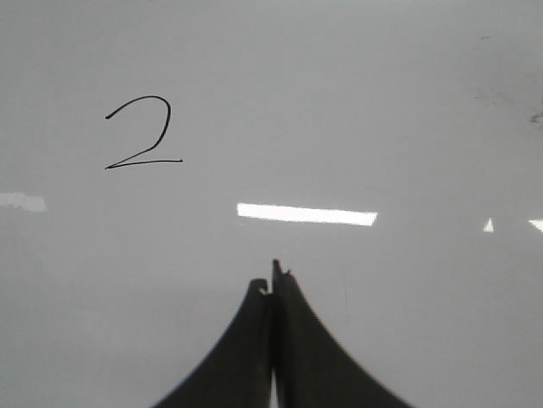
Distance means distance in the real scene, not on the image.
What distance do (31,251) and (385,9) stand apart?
1.255 feet

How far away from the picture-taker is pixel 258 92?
1.266 ft

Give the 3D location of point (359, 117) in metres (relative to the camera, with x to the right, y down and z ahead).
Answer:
(0.079, -0.077, 0.382)

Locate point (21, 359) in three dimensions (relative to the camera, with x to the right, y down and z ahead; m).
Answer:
(-0.209, 0.129, 0.360)

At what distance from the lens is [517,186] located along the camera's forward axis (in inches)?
14.78

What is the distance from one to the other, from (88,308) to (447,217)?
0.317m

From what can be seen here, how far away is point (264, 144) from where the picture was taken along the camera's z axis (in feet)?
1.247

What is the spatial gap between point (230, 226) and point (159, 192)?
70 millimetres

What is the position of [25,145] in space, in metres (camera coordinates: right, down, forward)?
(-0.220, -0.052, 0.380)

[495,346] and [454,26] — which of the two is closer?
[495,346]

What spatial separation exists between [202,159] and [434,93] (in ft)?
0.711

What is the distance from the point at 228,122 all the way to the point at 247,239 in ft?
0.349

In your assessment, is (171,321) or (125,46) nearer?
(171,321)

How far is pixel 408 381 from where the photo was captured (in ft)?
1.178

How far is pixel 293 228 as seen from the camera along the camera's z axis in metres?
0.372

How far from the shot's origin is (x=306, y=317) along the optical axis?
9.1cm

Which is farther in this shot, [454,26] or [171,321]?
[454,26]

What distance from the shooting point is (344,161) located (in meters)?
0.378

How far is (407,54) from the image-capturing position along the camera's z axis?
1.273ft

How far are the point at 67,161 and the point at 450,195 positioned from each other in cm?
33.9

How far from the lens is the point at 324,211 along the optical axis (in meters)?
0.373
